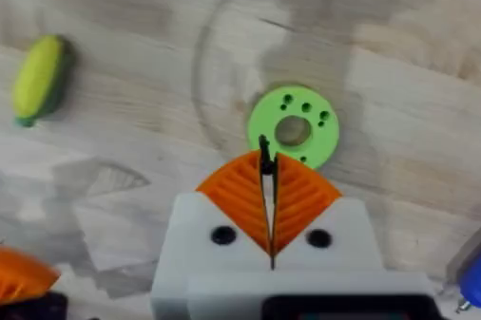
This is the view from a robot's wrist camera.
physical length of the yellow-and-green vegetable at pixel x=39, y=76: 93 millimeters
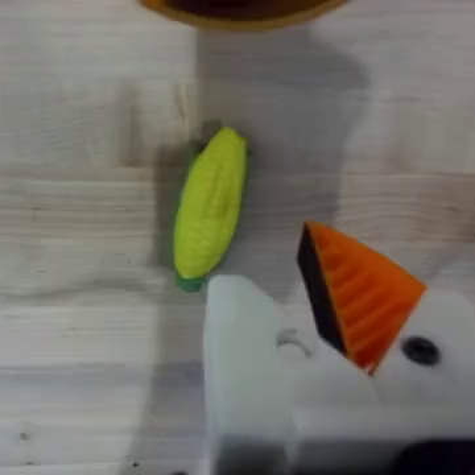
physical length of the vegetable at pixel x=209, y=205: 96 millimeters
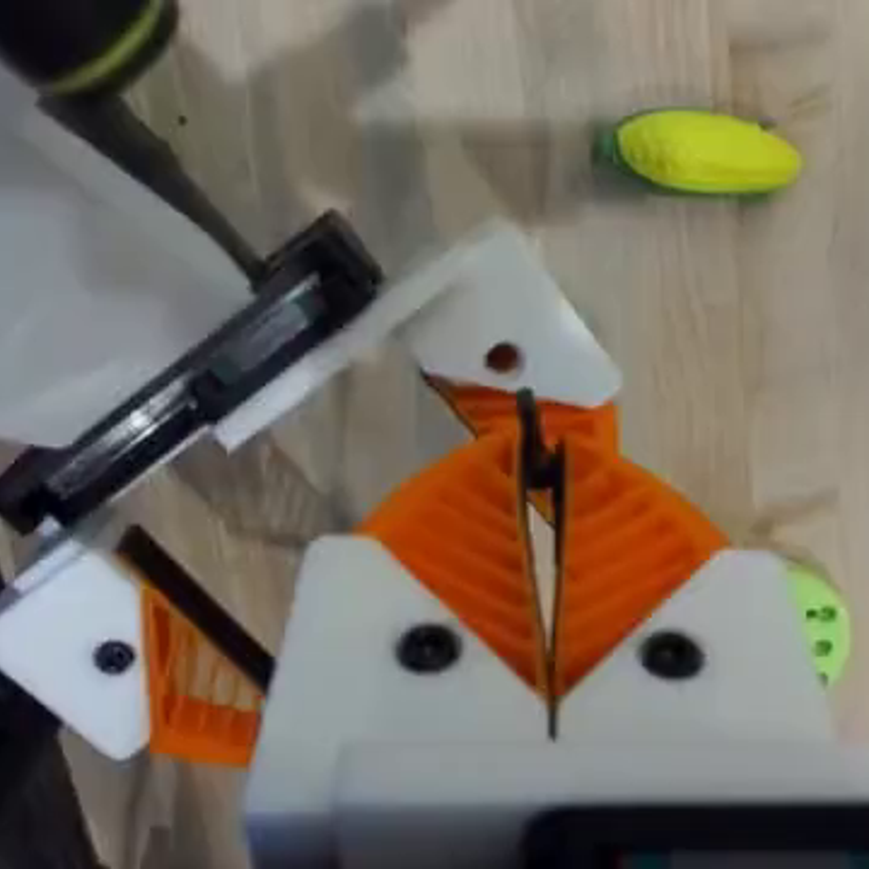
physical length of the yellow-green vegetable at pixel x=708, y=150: 87 millimeters
